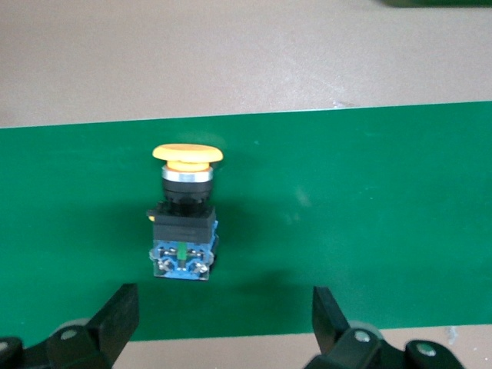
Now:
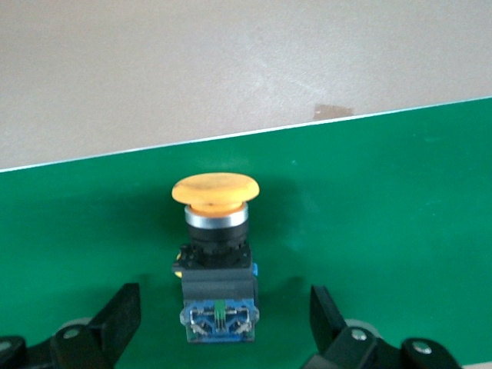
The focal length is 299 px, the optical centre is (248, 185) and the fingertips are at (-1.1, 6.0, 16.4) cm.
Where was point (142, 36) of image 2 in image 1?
[193, 29]
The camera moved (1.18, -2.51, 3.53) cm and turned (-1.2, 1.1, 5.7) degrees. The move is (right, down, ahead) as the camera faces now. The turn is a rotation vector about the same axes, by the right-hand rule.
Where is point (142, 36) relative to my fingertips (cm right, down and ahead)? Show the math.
Match in image 1: (193, 29)
Lens distortion: small
Without the rotation = (193, 29) rotated by (1.2, -1.1, -5.7) degrees = (171, 27)
Disparity in x = 171 − 142 = 29 px
Pixels from centre = 171 − 248 = -77 px
Depth = (focal length × move right − pixels from centre × move ahead) ÷ disparity = (299 × 1.18 − (-77) × 3.53) ÷ 29 = (352.82 − (-271.81)) ÷ 29 = 624.63 ÷ 29 = 21.5 cm
Right of the camera = (x − centre x) × depth ÷ focal length = (142 − 248) × 21.5 ÷ 299 = -7.6 cm
Down from the camera = (y − centre y) × depth ÷ focal length = (36 − 185) × 21.5 ÷ 299 = -10.7 cm
Offset = (right, down, depth) − fingertips = (-7.6, -10.7, 21.5) − (-1.1, 6.0, 16.4) = (-6.5, -16.7, 5.1) cm
Would the fingertips close on that exact spot? no
